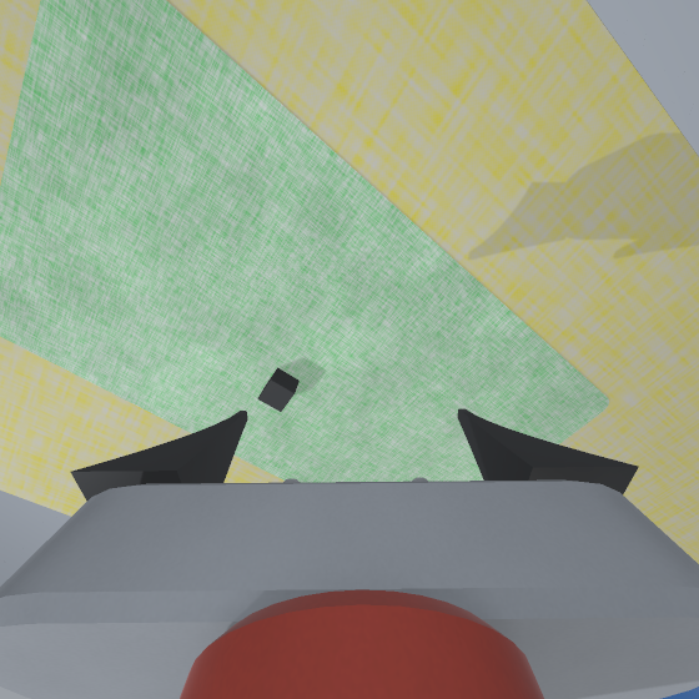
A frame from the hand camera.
Input: Where along the depth axis is the block located at column 278, row 390, counting from the camera?
a. 10 cm b. 6 cm c. 15 cm d. 23 cm
Output: d
Input: Please report the distance between the lens and the spot at pixel column 556, row 302.
a. 11 cm b. 45 cm c. 23 cm
Output: c
Input: What's farther from the viewpoint: the spot at pixel column 380, row 219 or the spot at pixel column 574, row 330?
a. the spot at pixel column 574, row 330 b. the spot at pixel column 380, row 219
Output: a
Input: Estimate the camera's range to the spot at pixel column 207, row 247.
a. 10 cm b. 21 cm
Output: b
Input: I'd like the distance from the camera to the spot at pixel column 85, row 363.
a. 79 cm b. 44 cm c. 24 cm
Output: c
